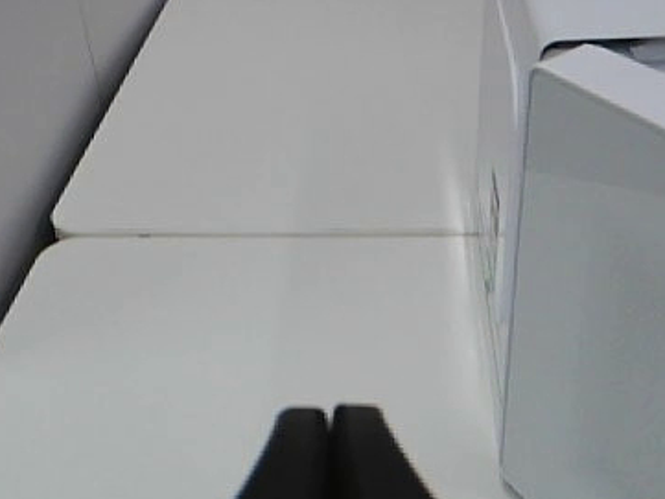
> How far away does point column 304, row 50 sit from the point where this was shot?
36.5 inches
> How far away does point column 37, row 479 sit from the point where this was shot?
20.2 inches
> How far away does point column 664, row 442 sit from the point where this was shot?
14.2 inches
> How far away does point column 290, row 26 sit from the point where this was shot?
38.5 inches
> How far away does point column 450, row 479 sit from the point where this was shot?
19.3 inches
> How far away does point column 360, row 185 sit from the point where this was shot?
28.6 inches
